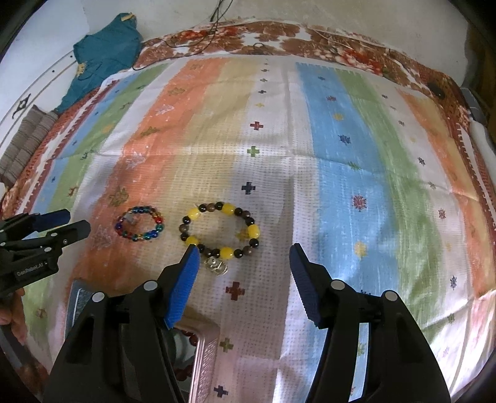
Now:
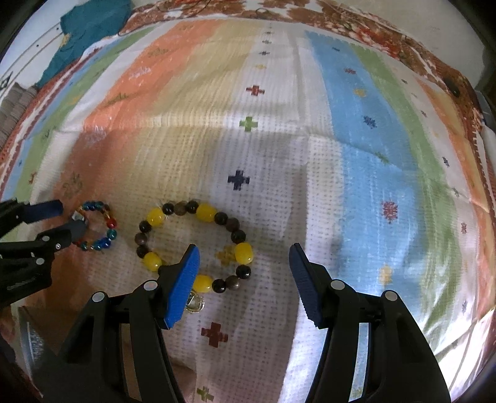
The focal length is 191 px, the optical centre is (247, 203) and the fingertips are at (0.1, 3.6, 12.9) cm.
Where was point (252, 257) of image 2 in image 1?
[259, 234]
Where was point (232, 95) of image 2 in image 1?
[240, 130]
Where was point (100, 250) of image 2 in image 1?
[149, 240]
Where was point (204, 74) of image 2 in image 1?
[218, 113]
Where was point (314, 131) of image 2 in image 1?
[298, 152]
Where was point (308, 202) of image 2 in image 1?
[295, 199]
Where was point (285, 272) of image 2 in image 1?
[282, 243]
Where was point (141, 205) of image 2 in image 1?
[182, 207]
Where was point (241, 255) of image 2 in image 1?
[252, 232]
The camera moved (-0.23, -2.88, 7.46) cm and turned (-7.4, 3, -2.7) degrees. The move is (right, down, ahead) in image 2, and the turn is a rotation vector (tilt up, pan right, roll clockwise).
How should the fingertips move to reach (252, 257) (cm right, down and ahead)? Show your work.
In image 1: (259, 234)
Lens distortion: small
Corrected for the turn = (259, 234) rotated by (7.4, -3, 2.7) degrees = (248, 209)
Disparity in y = 209 - 257 = -48 px
Pixels from centre = 209 - 203 = 6 px
Depth = (focal length · move down - pixels from centre · move ahead) / disparity = (191 · (-2.88) - 6 · 7.46) / (-48) = (-550.08 - 44.76) / (-48) = -594.84 / (-48) = 12.4 cm
Right of the camera ≈ 0.4 cm
Down from the camera ≈ 3.7 cm
From the fingertips = (right, down, depth) - fingertips = (0.4, 3.7, 12.4) - (0.1, 3.6, 12.9) = (0.3, 0.1, -0.5) cm
Between the fingers? yes
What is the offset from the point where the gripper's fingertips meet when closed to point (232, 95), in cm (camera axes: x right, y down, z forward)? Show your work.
In image 1: (240, 130)
Lens distortion: too large to triangulate
Depth ≈ 17.9 cm
Right of the camera ≈ -1.6 cm
Down from the camera ≈ -11.3 cm
From the fingertips = (right, down, depth) - fingertips = (-1.6, -11.3, 17.9) - (0.1, 3.6, 12.9) = (-1.7, -14.9, 5.0) cm
Between the fingers? no
